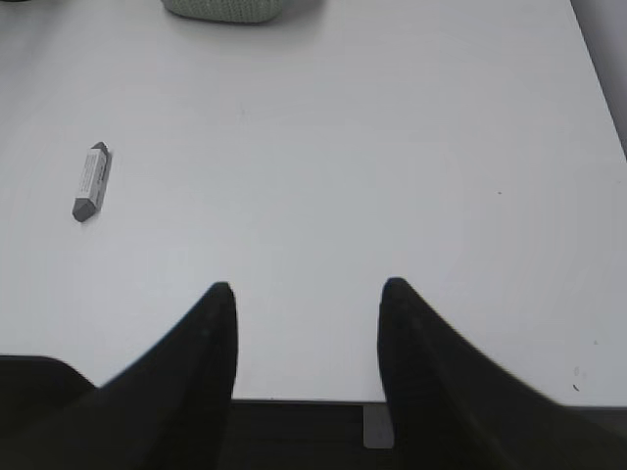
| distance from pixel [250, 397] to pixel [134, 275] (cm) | 12 |
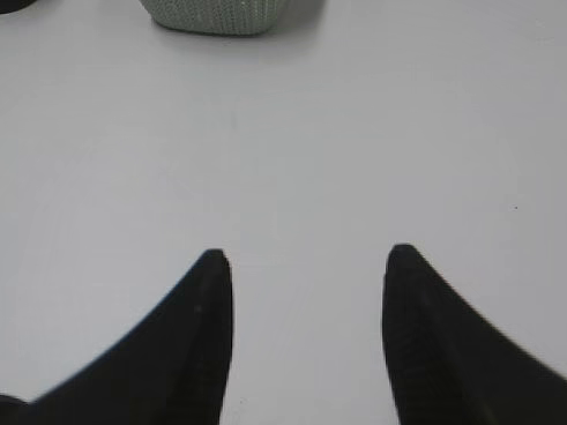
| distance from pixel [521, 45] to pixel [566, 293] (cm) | 24 |
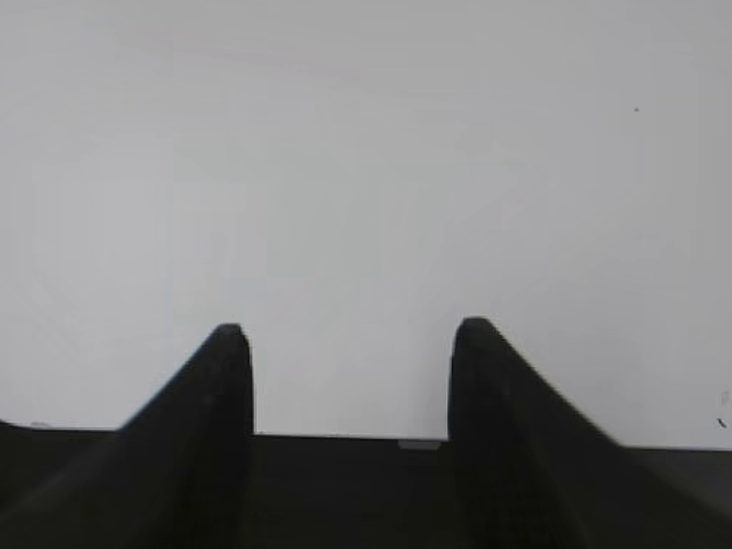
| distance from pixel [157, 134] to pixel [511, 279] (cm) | 17 |
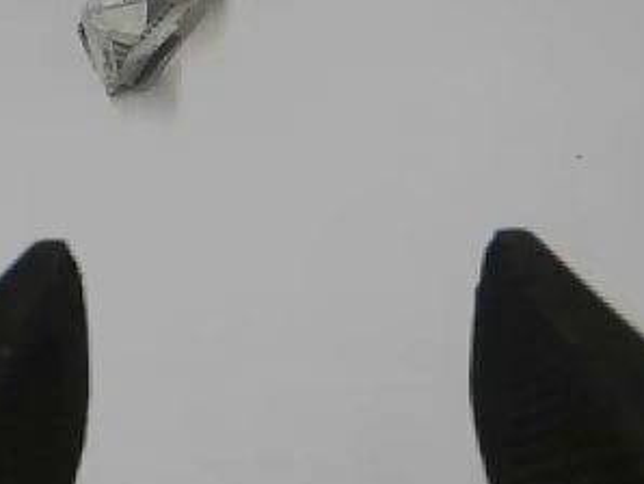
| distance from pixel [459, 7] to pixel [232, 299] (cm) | 17 |
